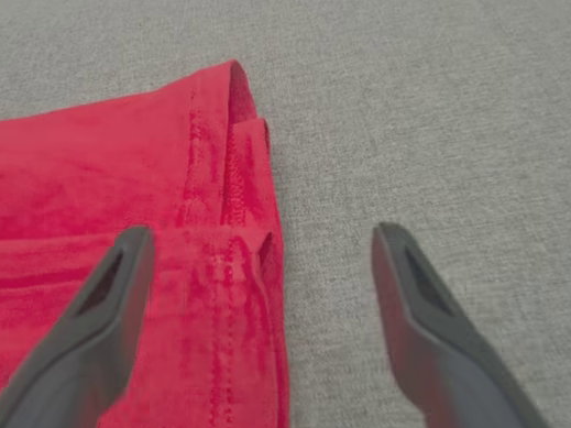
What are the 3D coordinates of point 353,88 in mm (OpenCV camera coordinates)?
(27, -50, 215)

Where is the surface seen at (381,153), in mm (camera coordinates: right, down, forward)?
(33, -21, 192)

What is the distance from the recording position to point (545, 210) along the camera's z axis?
170 millimetres

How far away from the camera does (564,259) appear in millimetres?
161

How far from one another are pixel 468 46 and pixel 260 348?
15.3cm

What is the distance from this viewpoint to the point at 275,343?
0.15 m

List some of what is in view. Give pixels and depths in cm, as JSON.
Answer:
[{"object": "red hem", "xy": [222, 217], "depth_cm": 16.9}]

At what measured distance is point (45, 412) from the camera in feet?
0.22

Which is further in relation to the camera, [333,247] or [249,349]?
[333,247]

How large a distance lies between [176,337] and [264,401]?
1.12 inches

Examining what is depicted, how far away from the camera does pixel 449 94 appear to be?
20.6 centimetres

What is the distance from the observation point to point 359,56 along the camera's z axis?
228 millimetres

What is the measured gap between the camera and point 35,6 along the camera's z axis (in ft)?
1.07

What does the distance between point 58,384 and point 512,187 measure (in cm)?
14.9

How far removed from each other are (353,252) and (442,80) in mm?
85

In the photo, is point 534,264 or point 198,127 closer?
point 534,264

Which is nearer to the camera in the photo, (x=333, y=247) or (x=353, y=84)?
(x=333, y=247)

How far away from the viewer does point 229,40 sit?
0.25 m
